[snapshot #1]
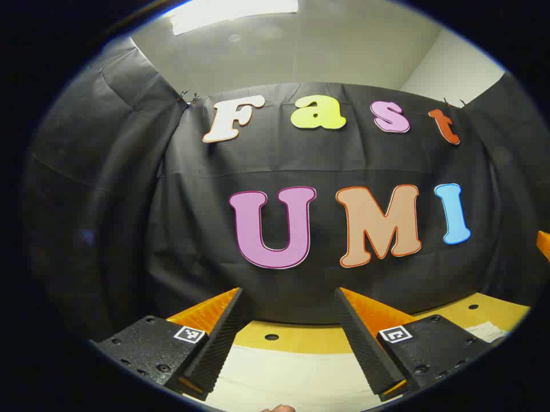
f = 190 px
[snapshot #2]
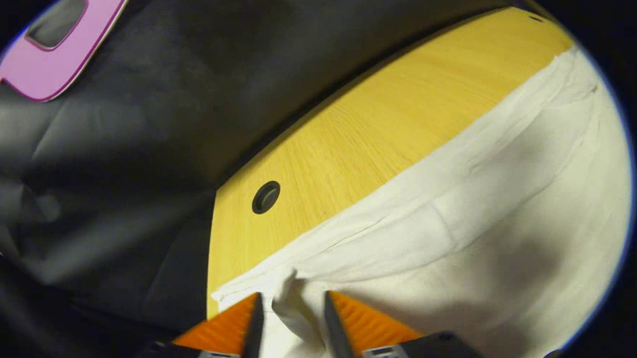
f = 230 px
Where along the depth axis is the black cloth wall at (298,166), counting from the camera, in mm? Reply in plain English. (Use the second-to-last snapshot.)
From where the picture was taken, the black cloth wall at (298,166) is about 694 millimetres away.

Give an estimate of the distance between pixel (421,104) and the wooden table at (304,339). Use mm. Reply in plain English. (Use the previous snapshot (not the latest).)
Going straight from pixel (421,104) to the wooden table at (304,339) covers 1613 millimetres.

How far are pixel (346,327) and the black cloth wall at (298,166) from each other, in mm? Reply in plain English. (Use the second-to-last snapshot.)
The estimated distance from the black cloth wall at (298,166) to pixel (346,327) is 659 millimetres.

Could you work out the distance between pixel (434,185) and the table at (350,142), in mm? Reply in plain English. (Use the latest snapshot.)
Measured point to point, pixel (434,185) and the table at (350,142) are 125 millimetres apart.

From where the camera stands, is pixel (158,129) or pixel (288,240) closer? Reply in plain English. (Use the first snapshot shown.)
Comparing pixel (158,129) with pixel (288,240), the nearer to the camera is pixel (288,240).

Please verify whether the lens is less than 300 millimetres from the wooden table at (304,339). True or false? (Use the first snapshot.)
False

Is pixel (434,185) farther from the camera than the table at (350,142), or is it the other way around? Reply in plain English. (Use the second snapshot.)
Out of pixel (434,185) and the table at (350,142), the one further from the camera is the table at (350,142).

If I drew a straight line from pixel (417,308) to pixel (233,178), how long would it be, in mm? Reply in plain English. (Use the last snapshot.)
The 3D distance between pixel (417,308) and pixel (233,178) comes to 363 millimetres.

